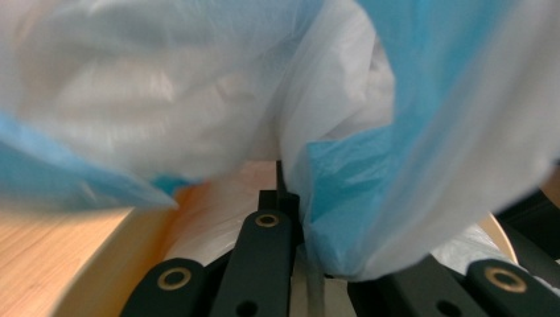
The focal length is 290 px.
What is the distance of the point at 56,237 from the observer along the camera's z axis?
1.099 ft

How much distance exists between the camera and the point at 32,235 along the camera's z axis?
327 millimetres

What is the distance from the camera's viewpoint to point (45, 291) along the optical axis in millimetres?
303
